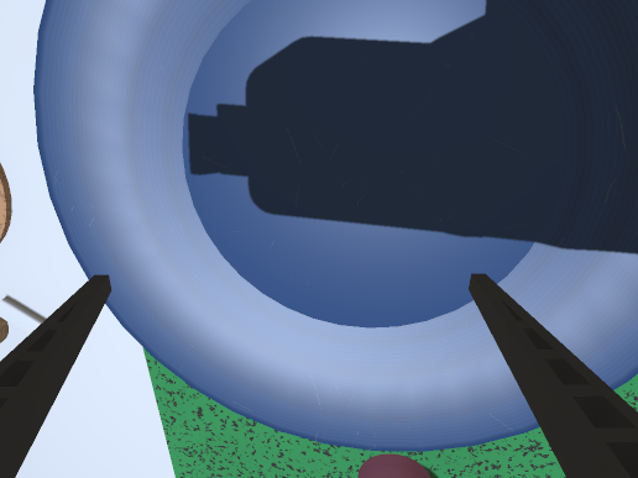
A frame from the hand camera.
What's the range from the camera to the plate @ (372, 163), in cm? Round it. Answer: Approx. 20cm
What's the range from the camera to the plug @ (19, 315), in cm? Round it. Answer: Approx. 27cm
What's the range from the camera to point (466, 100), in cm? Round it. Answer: Approx. 19cm
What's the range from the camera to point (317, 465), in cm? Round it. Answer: Approx. 28cm
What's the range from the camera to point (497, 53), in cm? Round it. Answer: Approx. 18cm
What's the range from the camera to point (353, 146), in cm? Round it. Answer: Approx. 20cm
